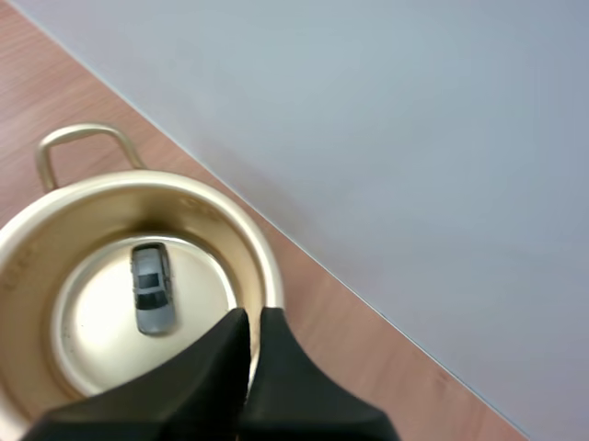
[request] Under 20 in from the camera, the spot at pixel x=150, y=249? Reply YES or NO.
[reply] YES
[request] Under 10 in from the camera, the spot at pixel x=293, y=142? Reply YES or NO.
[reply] YES
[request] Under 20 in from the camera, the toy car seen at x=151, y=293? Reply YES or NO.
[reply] YES
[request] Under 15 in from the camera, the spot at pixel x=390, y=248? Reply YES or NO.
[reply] YES
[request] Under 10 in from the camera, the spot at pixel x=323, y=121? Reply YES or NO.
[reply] YES
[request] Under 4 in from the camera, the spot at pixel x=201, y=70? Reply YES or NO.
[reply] NO
